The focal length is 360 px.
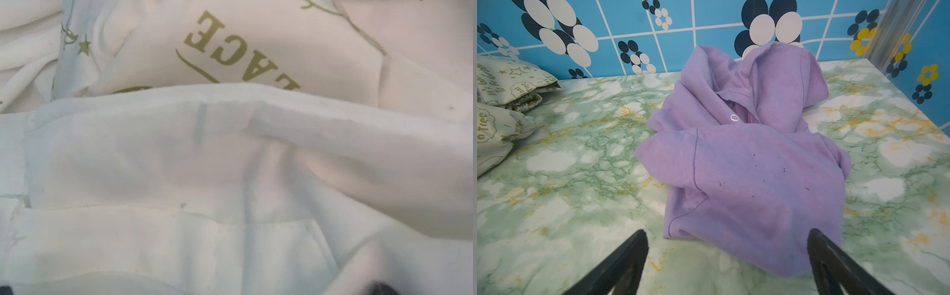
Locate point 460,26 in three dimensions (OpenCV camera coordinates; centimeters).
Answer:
(7.5, -4.0, 12.9)

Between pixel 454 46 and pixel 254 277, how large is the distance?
102mm

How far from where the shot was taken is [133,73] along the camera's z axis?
106 mm

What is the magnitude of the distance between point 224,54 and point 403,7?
0.069 metres

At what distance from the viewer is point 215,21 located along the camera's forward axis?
0.329 feet

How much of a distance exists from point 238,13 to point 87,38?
5.2cm

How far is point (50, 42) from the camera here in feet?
0.603

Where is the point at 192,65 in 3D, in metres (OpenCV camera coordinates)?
(-0.013, -0.024, 0.105)

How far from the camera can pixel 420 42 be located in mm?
134

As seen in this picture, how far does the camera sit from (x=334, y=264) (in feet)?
0.319

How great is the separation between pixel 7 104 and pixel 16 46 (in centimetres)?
3.9

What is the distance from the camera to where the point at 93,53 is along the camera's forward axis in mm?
109

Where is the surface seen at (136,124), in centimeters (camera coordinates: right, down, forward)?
(-2.8, -0.6, 9.8)

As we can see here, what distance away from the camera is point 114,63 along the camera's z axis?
0.106m

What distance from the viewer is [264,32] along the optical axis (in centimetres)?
10.1

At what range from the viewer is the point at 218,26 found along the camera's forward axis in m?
0.101

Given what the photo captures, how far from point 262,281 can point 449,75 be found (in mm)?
94
